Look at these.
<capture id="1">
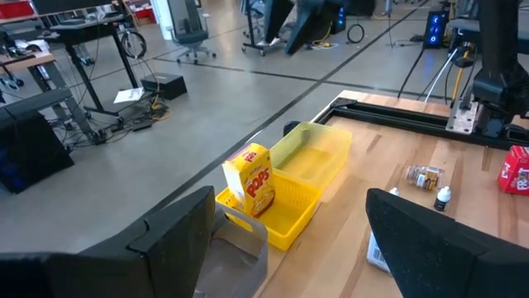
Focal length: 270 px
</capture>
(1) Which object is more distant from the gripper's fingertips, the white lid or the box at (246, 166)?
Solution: white lid
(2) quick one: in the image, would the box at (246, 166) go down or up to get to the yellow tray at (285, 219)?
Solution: down
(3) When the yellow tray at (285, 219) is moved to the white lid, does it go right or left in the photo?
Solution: right
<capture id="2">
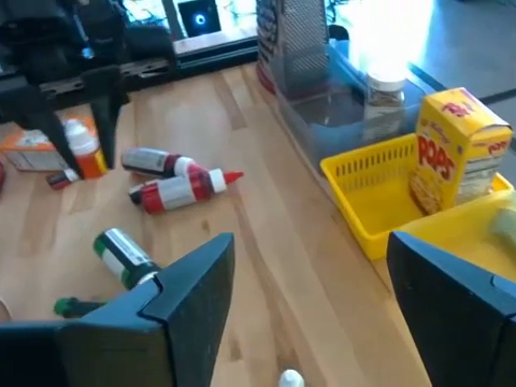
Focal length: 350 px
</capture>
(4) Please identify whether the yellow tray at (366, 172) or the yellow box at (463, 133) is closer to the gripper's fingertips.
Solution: yellow box
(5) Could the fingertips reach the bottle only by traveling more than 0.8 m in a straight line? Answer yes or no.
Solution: No.
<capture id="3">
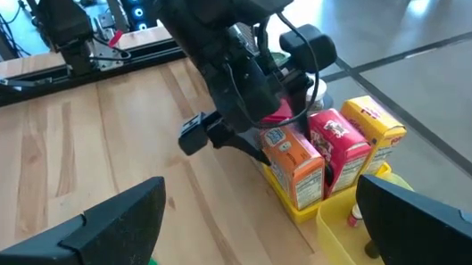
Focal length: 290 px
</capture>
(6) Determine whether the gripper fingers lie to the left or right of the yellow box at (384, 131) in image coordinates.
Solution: left
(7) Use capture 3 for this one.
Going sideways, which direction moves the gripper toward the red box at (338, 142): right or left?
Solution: right
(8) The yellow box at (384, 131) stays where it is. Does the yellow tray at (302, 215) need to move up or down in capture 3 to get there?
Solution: up
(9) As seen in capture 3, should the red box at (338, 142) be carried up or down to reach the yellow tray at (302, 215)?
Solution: down
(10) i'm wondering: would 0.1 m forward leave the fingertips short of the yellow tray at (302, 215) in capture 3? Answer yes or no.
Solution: Yes.
